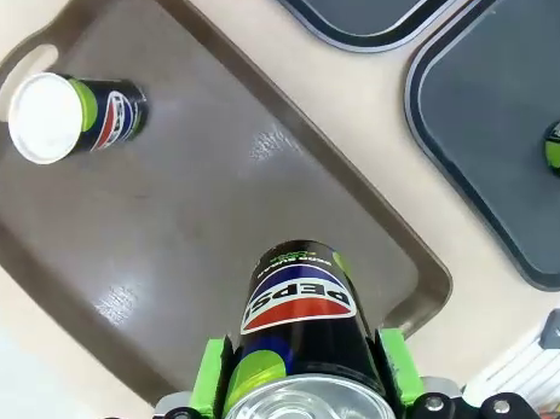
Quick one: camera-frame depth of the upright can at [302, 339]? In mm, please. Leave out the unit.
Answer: 118
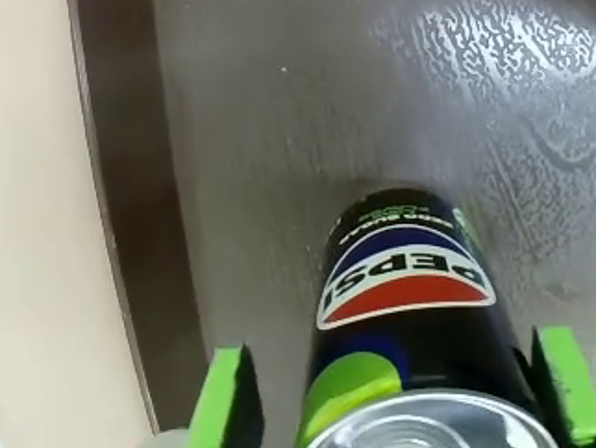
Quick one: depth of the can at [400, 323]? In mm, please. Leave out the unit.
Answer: 130
